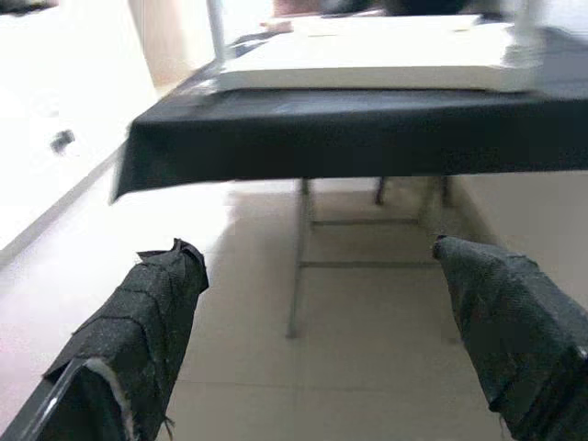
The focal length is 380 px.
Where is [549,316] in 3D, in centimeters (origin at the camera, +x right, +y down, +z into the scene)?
(4.4, 1.7, 6.4)

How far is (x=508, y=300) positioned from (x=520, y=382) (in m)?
0.015

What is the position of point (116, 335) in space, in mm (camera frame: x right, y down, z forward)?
(-30, 20, 63)

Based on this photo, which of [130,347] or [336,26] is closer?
[130,347]

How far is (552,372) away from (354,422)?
0.866 metres

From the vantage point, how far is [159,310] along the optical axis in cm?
7.3

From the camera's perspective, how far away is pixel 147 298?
0.072 metres

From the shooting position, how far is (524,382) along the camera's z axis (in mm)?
67

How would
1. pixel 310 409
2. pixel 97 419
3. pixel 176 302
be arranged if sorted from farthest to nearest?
pixel 310 409, pixel 176 302, pixel 97 419

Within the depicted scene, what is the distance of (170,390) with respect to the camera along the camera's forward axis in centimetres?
8.0

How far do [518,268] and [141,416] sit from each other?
0.079m

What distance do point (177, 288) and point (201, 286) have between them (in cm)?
1.9

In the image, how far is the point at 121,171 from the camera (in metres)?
0.574

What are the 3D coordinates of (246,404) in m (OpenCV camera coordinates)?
(-0.113, 0.424, 0.850)

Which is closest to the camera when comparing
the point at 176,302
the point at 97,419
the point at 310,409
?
the point at 97,419

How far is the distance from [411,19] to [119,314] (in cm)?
90.7

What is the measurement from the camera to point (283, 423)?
820 millimetres

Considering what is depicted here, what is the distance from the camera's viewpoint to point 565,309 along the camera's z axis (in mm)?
65

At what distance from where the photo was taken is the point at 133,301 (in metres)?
0.070

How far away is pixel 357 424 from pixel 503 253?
2.813 feet

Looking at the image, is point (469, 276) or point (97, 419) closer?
point (97, 419)

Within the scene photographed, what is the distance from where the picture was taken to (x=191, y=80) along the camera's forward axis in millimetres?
724

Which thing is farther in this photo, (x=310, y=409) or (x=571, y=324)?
(x=310, y=409)
